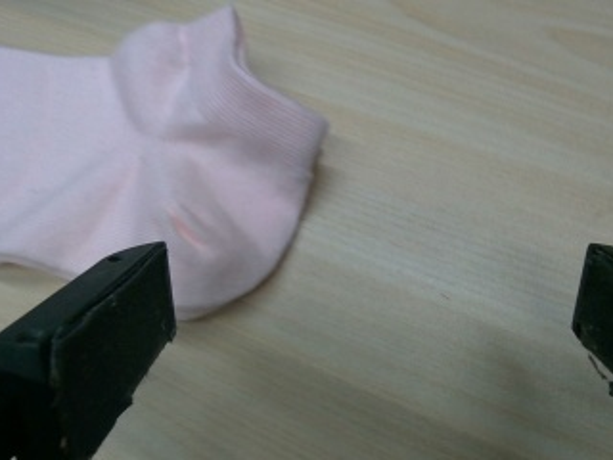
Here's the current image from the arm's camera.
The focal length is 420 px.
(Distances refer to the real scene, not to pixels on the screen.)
> Straight-line distance, the point at (x=336, y=45) to the point at (x=516, y=181)?
That's roughly 8.2 cm.
> i need the depth for the point at (x=62, y=106)
Roughly 15.2 cm from the viewpoint.
> Can you tell me which is farther away, the point at (x=493, y=319) or the point at (x=336, y=45)?
It would be the point at (x=336, y=45).
> The point at (x=516, y=181) — depth?
I'd say 12.5 cm.
> How far from the camera would you say the point at (x=301, y=267) is?
Estimated at 12.1 cm.
> From the viewpoint of this shot, is the point at (x=138, y=177) under 20 cm away? True or false?
true
> What's the range from the camera to the point at (x=309, y=156)?
It's about 12.8 cm away.
